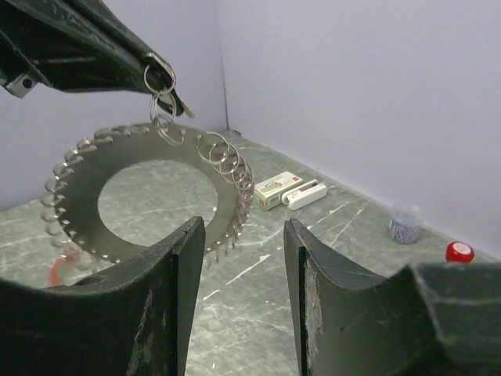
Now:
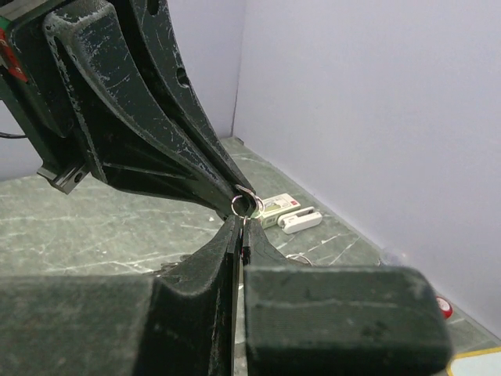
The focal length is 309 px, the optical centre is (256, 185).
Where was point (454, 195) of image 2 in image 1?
[456, 135]
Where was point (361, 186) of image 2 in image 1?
[361, 148]
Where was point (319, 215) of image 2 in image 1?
[324, 186]
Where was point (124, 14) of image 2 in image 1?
moved
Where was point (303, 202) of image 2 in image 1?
[306, 177]
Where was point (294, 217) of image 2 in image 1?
[298, 192]
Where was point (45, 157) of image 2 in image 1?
moved
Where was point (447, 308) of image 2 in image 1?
[467, 251]
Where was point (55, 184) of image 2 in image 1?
moved
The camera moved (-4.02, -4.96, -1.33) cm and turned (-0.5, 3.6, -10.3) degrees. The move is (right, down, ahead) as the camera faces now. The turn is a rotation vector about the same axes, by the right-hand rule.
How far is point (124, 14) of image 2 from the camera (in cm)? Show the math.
Match in image 1: it moved, so can't triangulate
Depth ≈ 11.5 cm
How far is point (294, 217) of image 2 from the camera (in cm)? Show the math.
Match in image 1: (298, 192)
Lens distortion: small
Without the rotation = (298, 192) rotated by (0.5, -3.6, 10.3) degrees = (277, 195)
Disparity in y = 195 - 217 = -22 px
Pixels from centre = 195 - 185 = 10 px
Depth = (focal length × move down - pixels from centre × move ahead) / disparity = (309 × (-4.96) - 10 × (-1.33)) / (-22) = (-1532.64 - (-13.3)) / (-22) = -1519.34 / (-22) = 69.1 cm
